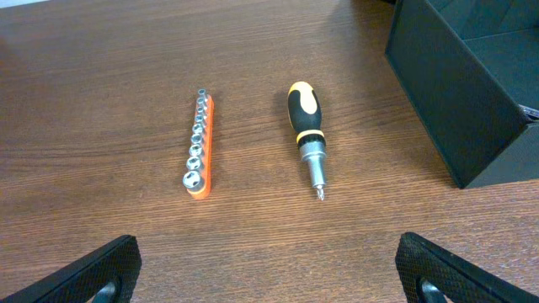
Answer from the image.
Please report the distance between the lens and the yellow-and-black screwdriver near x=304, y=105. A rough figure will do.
~25 cm
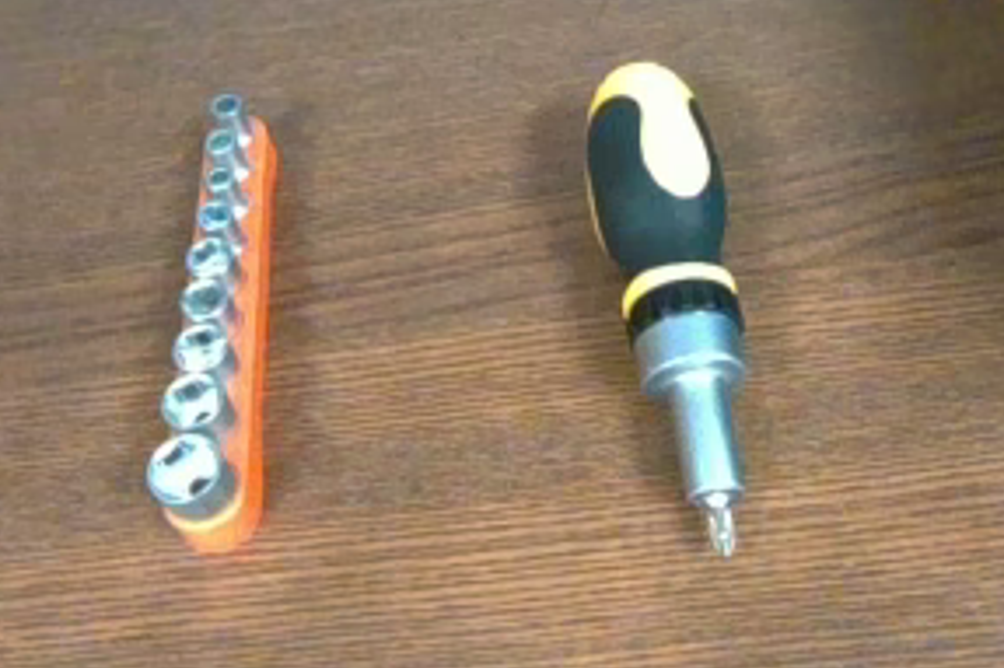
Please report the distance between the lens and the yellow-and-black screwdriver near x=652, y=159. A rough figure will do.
~25 cm
